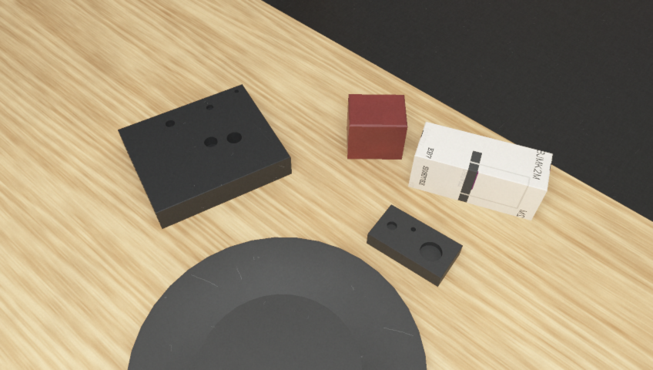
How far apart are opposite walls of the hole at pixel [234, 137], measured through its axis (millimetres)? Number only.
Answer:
14
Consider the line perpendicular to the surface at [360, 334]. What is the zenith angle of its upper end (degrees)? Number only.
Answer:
20
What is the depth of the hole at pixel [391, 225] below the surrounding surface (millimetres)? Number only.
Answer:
5
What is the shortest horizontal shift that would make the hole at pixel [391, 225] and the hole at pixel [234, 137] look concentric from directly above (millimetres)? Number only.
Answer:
171
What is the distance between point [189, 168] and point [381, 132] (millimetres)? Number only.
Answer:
179
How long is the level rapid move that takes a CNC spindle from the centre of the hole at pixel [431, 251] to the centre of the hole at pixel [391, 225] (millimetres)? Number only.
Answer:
40
